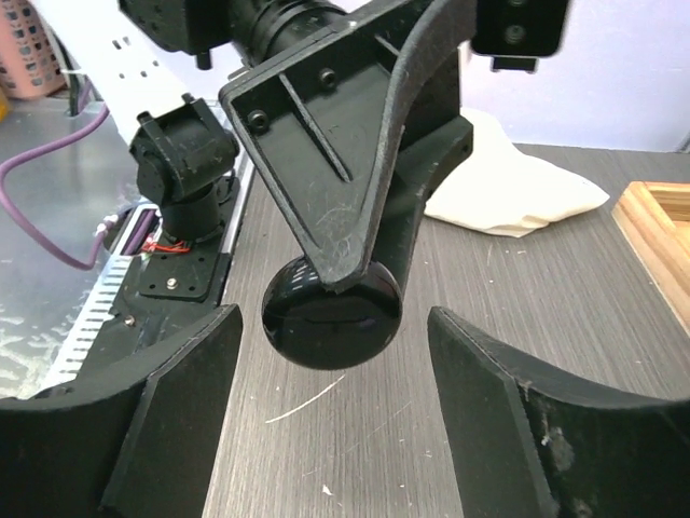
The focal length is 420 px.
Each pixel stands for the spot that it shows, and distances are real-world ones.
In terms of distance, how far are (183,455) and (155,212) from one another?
46.7 cm

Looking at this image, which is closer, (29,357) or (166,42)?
(166,42)

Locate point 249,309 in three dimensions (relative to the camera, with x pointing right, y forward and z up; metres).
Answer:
(-0.090, 0.425, -0.045)

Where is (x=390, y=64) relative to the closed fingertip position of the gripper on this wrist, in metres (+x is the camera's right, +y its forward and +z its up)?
(0.021, 0.002, 0.089)

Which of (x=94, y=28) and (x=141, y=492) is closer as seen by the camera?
(x=141, y=492)

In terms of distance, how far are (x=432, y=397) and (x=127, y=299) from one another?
307 millimetres

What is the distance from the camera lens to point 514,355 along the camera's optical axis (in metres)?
0.096

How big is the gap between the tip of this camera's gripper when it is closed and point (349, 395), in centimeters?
24.0

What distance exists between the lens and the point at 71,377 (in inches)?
14.25

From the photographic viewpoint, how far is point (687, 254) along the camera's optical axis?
0.438 meters

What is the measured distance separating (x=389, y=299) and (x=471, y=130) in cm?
11.4

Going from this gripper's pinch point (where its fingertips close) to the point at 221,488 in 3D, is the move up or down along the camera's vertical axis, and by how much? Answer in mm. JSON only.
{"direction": "down", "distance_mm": 149}

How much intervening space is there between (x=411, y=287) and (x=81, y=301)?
335 millimetres

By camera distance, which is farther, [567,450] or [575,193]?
[575,193]

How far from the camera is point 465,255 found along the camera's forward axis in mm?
491

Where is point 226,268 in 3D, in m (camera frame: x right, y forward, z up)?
(-0.121, 0.458, -0.004)

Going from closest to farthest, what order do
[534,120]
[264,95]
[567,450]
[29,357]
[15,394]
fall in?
1. [567,450]
2. [264,95]
3. [15,394]
4. [29,357]
5. [534,120]

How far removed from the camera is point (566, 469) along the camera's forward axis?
0.060 meters

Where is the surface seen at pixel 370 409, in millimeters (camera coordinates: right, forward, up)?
(27, 360, -124)

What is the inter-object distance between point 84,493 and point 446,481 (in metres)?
0.317

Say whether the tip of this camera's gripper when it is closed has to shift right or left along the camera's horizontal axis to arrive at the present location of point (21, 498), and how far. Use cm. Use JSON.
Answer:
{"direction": "left", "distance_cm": 3.9}

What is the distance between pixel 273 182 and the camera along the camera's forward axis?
0.137m

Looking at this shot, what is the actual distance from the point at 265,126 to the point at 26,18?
685 millimetres

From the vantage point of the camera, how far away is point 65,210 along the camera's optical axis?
0.503 meters

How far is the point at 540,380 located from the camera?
80 mm

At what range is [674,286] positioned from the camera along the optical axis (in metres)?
0.449

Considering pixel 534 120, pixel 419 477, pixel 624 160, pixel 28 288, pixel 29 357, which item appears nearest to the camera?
pixel 419 477
